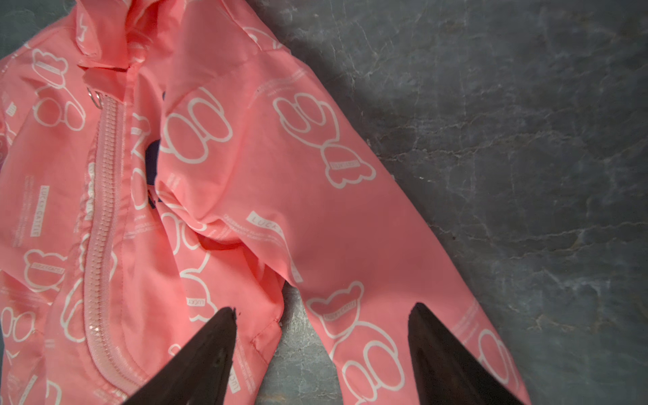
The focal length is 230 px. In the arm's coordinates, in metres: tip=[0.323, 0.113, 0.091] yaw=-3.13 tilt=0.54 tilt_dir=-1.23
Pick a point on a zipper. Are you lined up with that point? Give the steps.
Zipper: at (113, 367)
Spot straight below the gripper: (330, 298)
Gap right in the image ≈ -0.153 m
Gap up in the image ≈ -0.057 m
Image right, in the arm's axes = (cos(yaw), sin(yaw)) = (cos(-3.13), sin(-3.13)) = (-1.000, -0.012)
Image up, in the arm's axes = (-sin(yaw), cos(yaw)) = (0.012, -1.000)
Move = gap right * image right + gap up * image up = -0.153 * (-1.000, -0.012) + (-0.057) * (0.012, -1.000) = (0.152, 0.059) m
Target = tip + move = (0.323, 0.113) + (0.152, 0.059) = (0.475, 0.172) m
Length of the move = sqrt(0.152^2 + 0.059^2) = 0.163 m
Lined up (within 0.02 m)? 0.163 >= 0.02, so no
